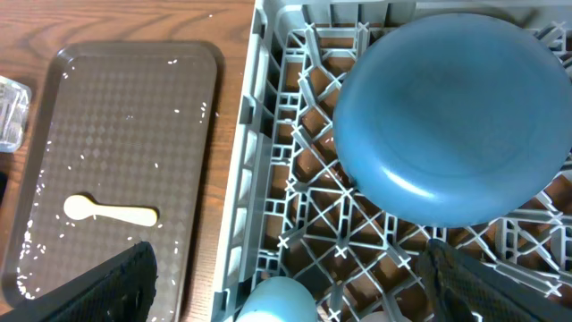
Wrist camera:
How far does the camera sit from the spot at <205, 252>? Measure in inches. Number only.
14.9

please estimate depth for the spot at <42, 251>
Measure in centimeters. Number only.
43.2

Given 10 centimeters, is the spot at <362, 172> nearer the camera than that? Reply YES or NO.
NO.

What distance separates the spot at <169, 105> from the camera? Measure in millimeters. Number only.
418

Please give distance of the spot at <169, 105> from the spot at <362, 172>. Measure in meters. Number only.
0.298

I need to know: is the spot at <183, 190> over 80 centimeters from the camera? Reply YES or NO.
NO.

